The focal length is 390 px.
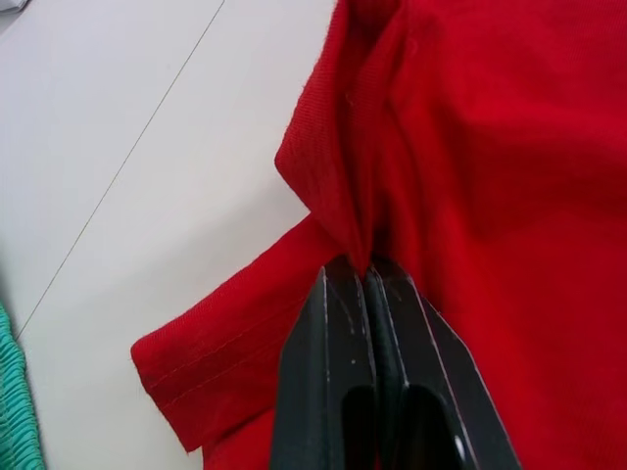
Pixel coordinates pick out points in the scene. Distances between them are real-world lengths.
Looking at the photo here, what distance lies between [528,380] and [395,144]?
6.0 cm

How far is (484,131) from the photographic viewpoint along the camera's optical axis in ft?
0.30

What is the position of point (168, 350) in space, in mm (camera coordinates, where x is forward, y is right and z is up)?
(104, -39, -31)

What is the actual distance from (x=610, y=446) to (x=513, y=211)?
49 mm

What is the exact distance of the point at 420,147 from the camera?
0.10 metres

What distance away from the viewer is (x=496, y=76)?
3.89 inches

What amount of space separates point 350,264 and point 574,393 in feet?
0.17

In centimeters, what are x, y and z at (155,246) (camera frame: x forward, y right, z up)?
(17.1, -7.1, -0.5)

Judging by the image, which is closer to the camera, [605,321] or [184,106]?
[605,321]

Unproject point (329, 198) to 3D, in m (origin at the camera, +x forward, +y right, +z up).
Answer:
(0.089, 0.004, 0.008)

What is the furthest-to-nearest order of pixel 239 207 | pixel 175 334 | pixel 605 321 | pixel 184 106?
pixel 184 106 > pixel 239 207 > pixel 175 334 > pixel 605 321

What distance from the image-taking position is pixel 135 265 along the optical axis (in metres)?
0.17

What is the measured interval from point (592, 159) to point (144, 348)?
12.2cm

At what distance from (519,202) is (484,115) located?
0.074ft

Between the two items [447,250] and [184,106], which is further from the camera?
[184,106]

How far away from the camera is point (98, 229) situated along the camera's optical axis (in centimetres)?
20.2

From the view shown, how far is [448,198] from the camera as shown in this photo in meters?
0.09

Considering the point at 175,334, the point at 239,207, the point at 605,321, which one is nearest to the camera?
the point at 605,321

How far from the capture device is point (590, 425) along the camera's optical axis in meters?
0.07

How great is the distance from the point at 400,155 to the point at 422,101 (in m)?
0.02

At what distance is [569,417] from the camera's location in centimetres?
7.5

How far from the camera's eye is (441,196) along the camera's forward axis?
92 millimetres
